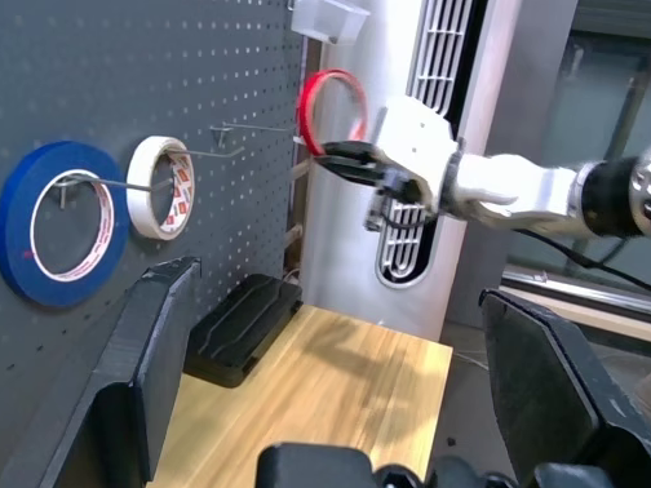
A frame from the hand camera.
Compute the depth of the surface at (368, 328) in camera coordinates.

about 68.9 centimetres

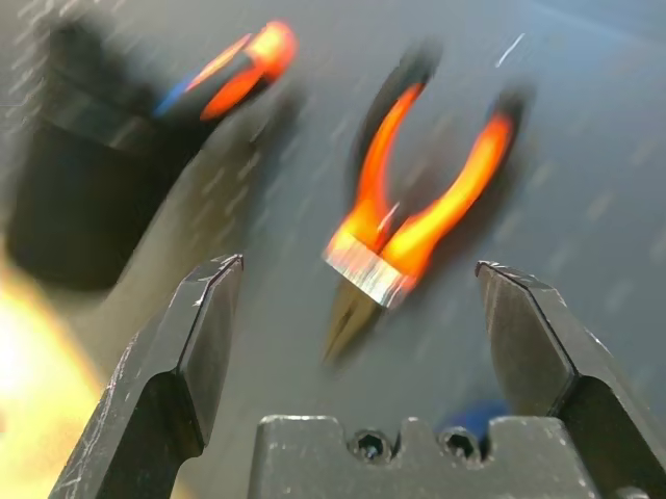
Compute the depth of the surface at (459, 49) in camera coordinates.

about 18.7 centimetres

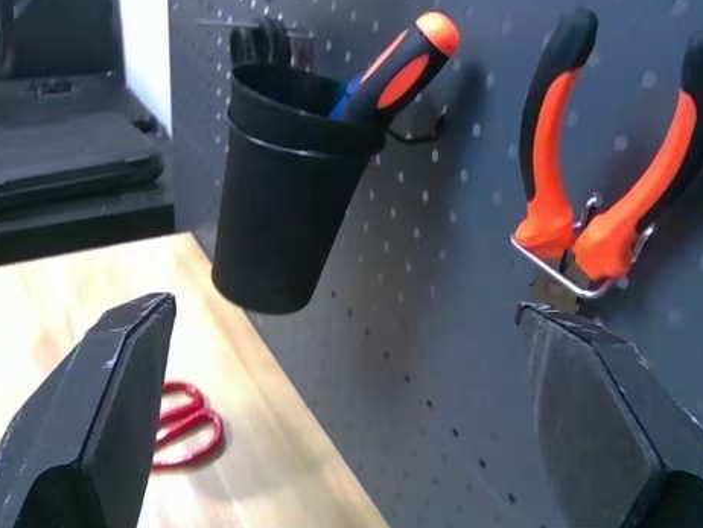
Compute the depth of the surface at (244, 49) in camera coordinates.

about 41.0 centimetres

